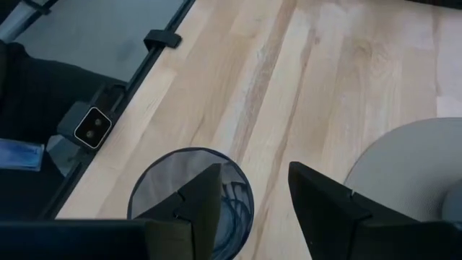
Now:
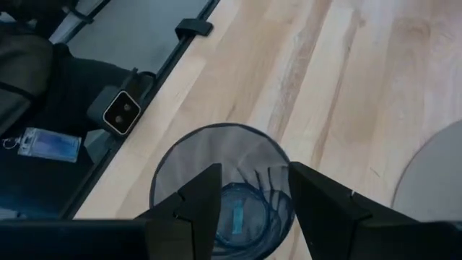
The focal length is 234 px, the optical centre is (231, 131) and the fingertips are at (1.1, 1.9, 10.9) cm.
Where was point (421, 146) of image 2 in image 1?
[362, 153]
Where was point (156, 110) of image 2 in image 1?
[127, 122]
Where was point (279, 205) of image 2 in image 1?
[241, 213]
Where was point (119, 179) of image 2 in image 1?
[92, 192]
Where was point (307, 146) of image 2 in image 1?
[268, 155]
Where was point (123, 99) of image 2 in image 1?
[94, 114]
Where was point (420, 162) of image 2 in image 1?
[361, 167]
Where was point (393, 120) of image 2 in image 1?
[340, 131]
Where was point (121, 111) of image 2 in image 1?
[92, 126]
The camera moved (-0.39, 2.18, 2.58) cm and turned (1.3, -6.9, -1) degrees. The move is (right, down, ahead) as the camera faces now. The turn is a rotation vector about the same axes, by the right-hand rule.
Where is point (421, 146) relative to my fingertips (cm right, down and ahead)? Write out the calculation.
In image 1: (362, 153)
Lens distortion: small, but the parallax is too slight for a reliable depth
Depth by eye ≈ 24.9 cm
Right of the camera ≈ 20.5 cm
Down from the camera ≈ 1.6 cm
Offset = (right, down, depth) − fingertips = (20.5, 1.6, 24.9) − (1.1, 1.9, 10.9) = (19.4, -0.3, 14.0) cm
Between the fingers? no
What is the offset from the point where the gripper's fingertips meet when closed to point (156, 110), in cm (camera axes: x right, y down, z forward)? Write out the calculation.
In image 1: (127, 122)
Lens distortion: small
Corrected for the turn = (127, 122) rotated by (-1.3, 6.9, 1) degrees = (159, 126)
Disparity in y = 126 − 110 = 16 px
Pixels from centre = 126 − 131 = -5 px
Depth = (focal length × move down − pixels from centre × move ahead) / disparity = (234 × 2.18 − (-5) × 2.58) / 16 = (510.12 − (-12.9)) / 16 = 523.02 / 16 = 32.7 cm
Right of the camera = (x − centre x) × depth / focal length = (156 − 231) × 32.7 / 234 = -10.5 cm
Down from the camera = (y − centre y) × depth / focal length = (110 − 131) × 32.7 / 234 = -2.9 cm
Offset = (right, down, depth) − fingertips = (-10.5, -2.9, 32.7) − (1.1, 1.9, 10.9) = (-11.6, -4.8, 21.8) cm
Between the fingers? no
